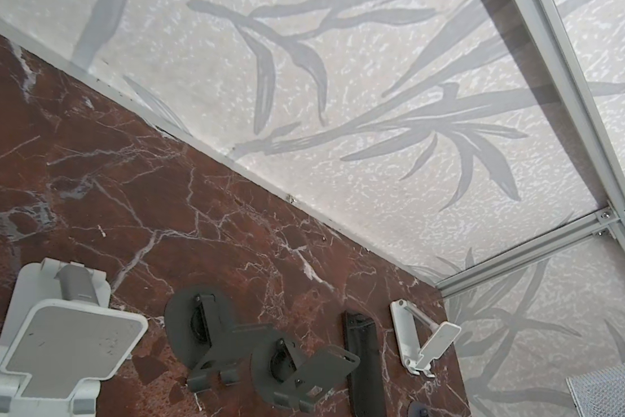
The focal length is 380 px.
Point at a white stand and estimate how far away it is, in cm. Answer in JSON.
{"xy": [67, 340], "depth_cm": 23.8}
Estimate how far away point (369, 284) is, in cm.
66.8
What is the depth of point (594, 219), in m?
0.737
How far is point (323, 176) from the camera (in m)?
0.615
